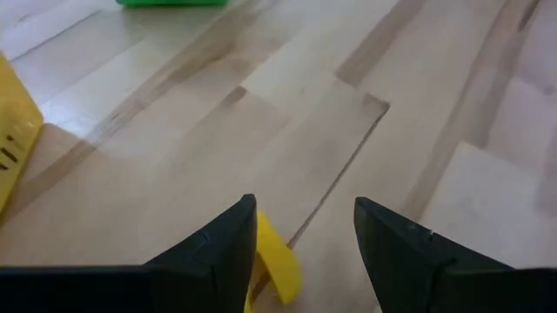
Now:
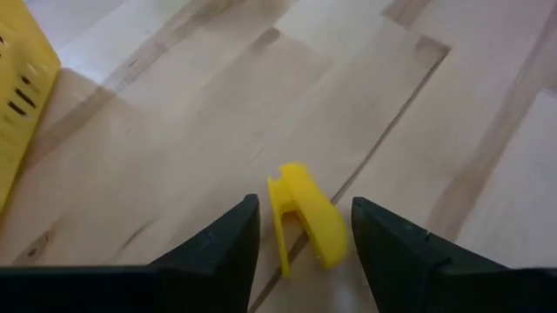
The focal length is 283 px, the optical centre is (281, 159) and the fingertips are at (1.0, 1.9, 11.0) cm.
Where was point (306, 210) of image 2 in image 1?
[266, 253]
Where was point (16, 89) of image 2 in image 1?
[1, 147]
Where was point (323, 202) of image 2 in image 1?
[281, 245]
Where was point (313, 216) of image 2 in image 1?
[271, 258]
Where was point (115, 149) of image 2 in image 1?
[96, 197]
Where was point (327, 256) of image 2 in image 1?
[283, 294]
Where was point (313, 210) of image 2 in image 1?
[272, 253]
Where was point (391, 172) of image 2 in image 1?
[340, 215]
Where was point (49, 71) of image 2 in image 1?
[32, 128]
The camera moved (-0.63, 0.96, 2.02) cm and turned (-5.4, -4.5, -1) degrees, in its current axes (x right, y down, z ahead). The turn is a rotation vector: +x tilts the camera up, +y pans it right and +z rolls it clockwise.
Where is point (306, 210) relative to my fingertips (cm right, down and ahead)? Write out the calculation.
Match in image 1: (266, 253)
Lens distortion: small
Corrected for the turn = (266, 253) rotated by (5.4, 4.5, 1) degrees = (287, 224)
Shift in x = 287 - 306 = -19 px
Pixels from centre = 287 - 281 = 6 px
Depth = (focal length * move right - pixels from centre * move ahead) / shift = (283 * (-0.63) - 6 * 2.02) / (-19) = (-178.29 - 12.12) / (-19) = -190.41 / (-19) = 10.0 cm
Right of the camera = (x - centre x) * depth / focal length = (306 - 281) * 10.0 / 283 = 0.9 cm
Down from the camera = (y - centre y) * depth / focal length = (210 - 159) * 10.0 / 283 = 1.8 cm
From the fingertips = (right, down, depth) - fingertips = (0.9, 1.8, 10.0) - (1.0, 1.9, 11.0) = (-0.1, -0.1, -1.0) cm
Between the fingers? yes
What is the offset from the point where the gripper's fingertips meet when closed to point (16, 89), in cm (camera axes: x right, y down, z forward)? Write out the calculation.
Match in image 1: (1, 147)
Lens distortion: small
Corrected for the turn = (1, 147) rotated by (5.4, 4.5, 1) degrees = (40, 117)
Shift in y = 117 - 89 = 28 px
Pixels from centre = 117 - 159 = -42 px
Depth = (focal length * move down - pixels from centre * move ahead) / shift = (283 * 0.96 - (-42) * 2.02) / 28 = (271.68 - (-84.84)) / 28 = 356.52 / 28 = 12.7 cm
Right of the camera: about -12.1 cm
Down from the camera: about -3.2 cm
From the fingertips = (right, down, depth) - fingertips = (-12.1, -3.2, 12.7) - (1.0, 1.9, 11.0) = (-13.1, -5.1, 1.7) cm
Between the fingers? no
